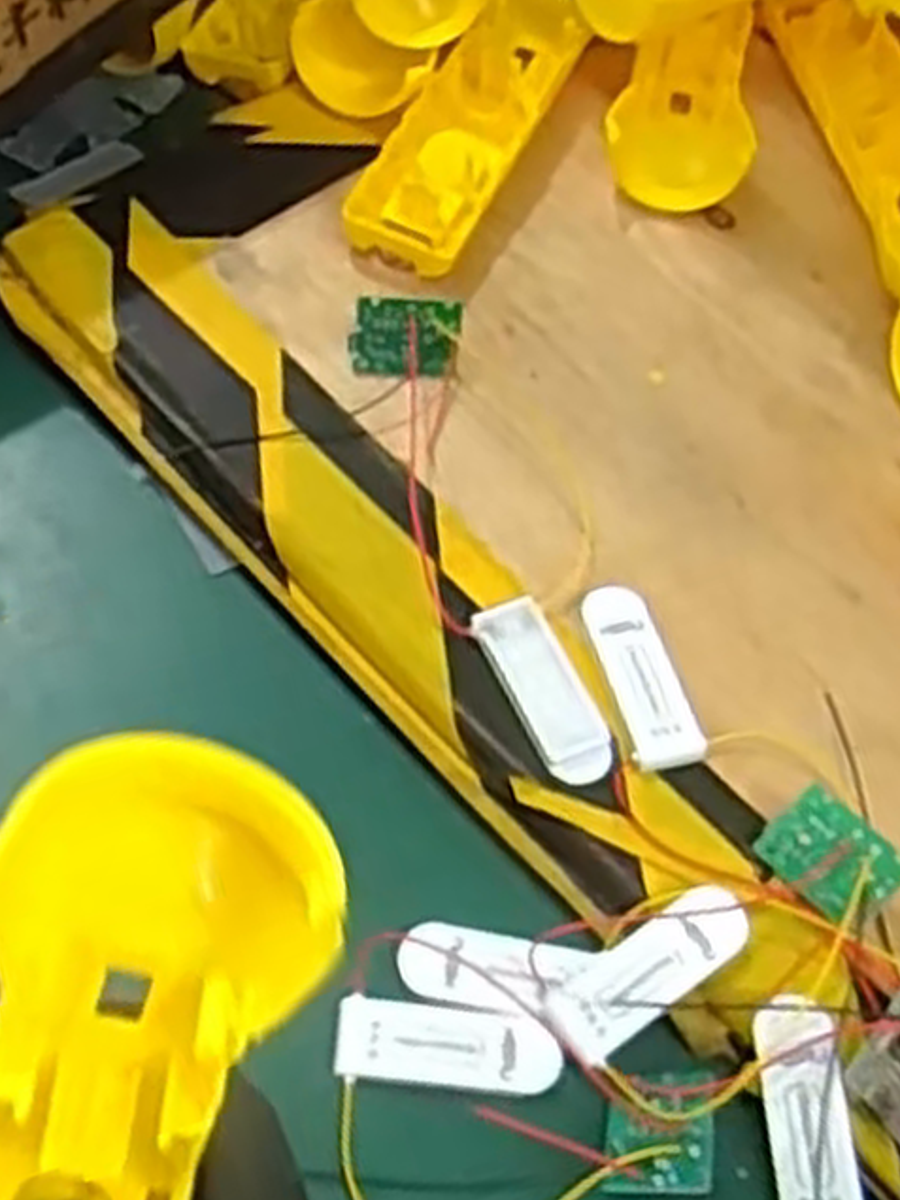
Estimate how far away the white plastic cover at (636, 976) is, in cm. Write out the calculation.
Edges: (560, 1041), (738, 899)
Physical size ≈ 5.9 cm
Size in pixels = sqrt((738 - 560)^2 + (1041 - 899)^2) = 228 px
Focal length ≈ 1510 px
Distance = focal length * physical size / size in pixels = 1510 * 5.9 / 228 = 39.1 cm
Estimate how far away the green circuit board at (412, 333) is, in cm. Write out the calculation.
Edges: (348, 338), (460, 338)
Physical size ≈ 3.6 cm
Size in pixels = 460 - 348 = 112 px
Distance = focal length * physical size / size in pixels = 1510 * 3.6 / 112 = 48.5 cm
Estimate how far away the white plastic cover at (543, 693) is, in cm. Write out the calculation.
Edges: (498, 605), (596, 784)
Physical size ≈ 5.9 cm
Size in pixels = sqrt((596 - 498)^2 + (784 - 605)^2) = 204 px
Distance = focal length * physical size / size in pixels = 1510 * 5.9 / 204 = 43.7 cm
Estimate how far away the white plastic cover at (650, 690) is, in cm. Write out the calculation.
Edges: (600, 586), (677, 770)
Physical size ≈ 5.8 cm
Size in pixels = sqrt((677 - 600)^2 + (770 - 586)^2) = 199 px
Distance = focal length * physical size / size in pixels = 1510 * 5.8 / 199 = 44.0 cm
